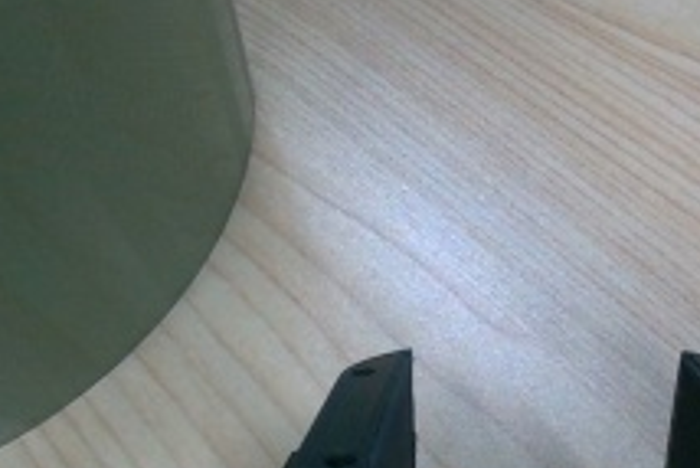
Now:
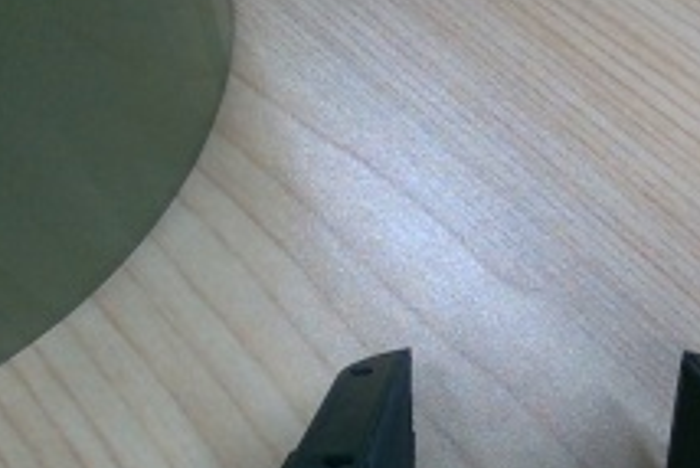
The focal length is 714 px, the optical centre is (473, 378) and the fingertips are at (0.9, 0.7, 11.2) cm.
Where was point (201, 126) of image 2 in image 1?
[226, 199]
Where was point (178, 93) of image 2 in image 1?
[206, 171]
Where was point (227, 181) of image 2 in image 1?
[250, 248]
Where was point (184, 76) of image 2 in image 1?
[211, 157]
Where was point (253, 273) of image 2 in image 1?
[273, 328]
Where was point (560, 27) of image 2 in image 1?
[542, 102]
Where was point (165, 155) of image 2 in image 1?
[195, 226]
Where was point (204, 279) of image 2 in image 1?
[231, 334]
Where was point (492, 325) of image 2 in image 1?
[484, 369]
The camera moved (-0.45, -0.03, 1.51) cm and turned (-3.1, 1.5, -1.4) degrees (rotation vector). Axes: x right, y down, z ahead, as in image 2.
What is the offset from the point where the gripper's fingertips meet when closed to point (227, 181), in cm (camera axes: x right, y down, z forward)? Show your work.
Same point in image 1: (250, 248)
Lens distortion: small
Without the rotation = (250, 248) rotated by (3.1, -1.5, 1.4) degrees = (230, 201)
Disparity in y = 201 - 181 = 20 px
Pixels from centre = 201 - 378 = -177 px
Depth = (focal length * move down - pixels from centre * move ahead) / disparity = (714 * (-0.03) - (-177) * 1.51) / 20 = (-21.42 - (-267.27)) / 20 = 245.85 / 20 = 12.3 cm
Right of the camera = (x - centre x) * depth / focal length = (227 - 473) * 12.3 / 714 = -4.2 cm
Down from the camera = (y - centre y) * depth / focal length = (181 - 378) * 12.3 / 714 = -3.4 cm
From the fingertips = (right, down, depth) - fingertips = (-4.2, -3.4, 12.3) - (0.9, 0.7, 11.2) = (-5.1, -4.1, 1.1) cm
Would closing now pinch that exact spot? no
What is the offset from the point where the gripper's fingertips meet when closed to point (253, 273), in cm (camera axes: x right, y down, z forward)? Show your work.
Same point in image 1: (273, 328)
Lens distortion: small
Without the rotation = (273, 328) rotated by (3.1, -1.5, 1.4) degrees = (253, 283)
Disparity in y = 283 - 273 = 10 px
Pixels from centre = 283 - 378 = -95 px
Depth = (focal length * move down - pixels from centre * move ahead) / disparity = (714 * (-0.03) - (-95) * 1.51) / 10 = (-21.42 - (-143.45)) / 10 = 122.03 / 10 = 12.2 cm
Right of the camera = (x - centre x) * depth / focal length = (253 - 473) * 12.2 / 714 = -3.8 cm
Down from the camera = (y - centre y) * depth / focal length = (273 - 378) * 12.2 / 714 = -1.8 cm
From the fingertips = (right, down, depth) - fingertips = (-3.8, -1.8, 12.2) - (0.9, 0.7, 11.2) = (-4.7, -2.5, 1.0) cm
Would closing now pinch that exact spot? no
